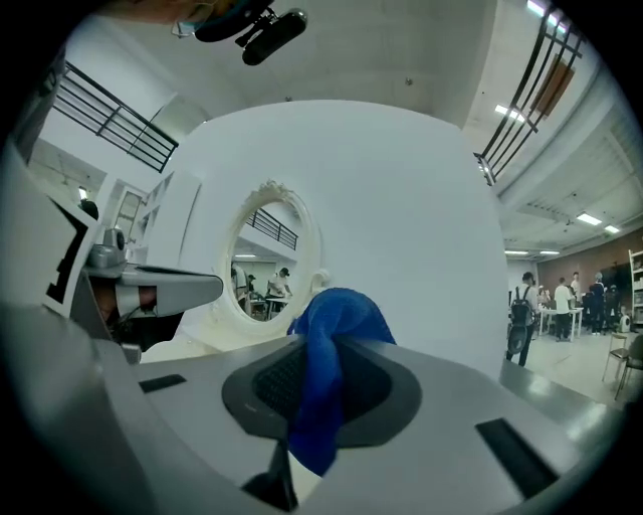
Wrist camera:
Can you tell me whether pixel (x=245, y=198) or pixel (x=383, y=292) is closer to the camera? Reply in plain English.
Between pixel (x=245, y=198) and pixel (x=383, y=292), the one that comes first in depth is pixel (x=383, y=292).
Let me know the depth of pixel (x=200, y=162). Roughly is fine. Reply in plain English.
Seen from the camera, pixel (x=200, y=162) lies at a depth of 42 inches.
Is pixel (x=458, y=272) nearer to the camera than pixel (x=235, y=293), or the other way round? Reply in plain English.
From the camera's viewpoint, the closer of pixel (x=235, y=293) and pixel (x=458, y=272) is pixel (x=458, y=272).
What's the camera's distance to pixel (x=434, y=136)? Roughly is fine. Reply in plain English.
The scene depth at pixel (x=434, y=136) is 22 inches.
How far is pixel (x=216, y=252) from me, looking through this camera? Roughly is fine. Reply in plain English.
Measured from the camera, pixel (x=216, y=252) is 28 inches away.
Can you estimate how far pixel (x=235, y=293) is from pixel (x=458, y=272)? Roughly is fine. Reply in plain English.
The distance from pixel (x=458, y=272) to pixel (x=235, y=293) is 37 inches.
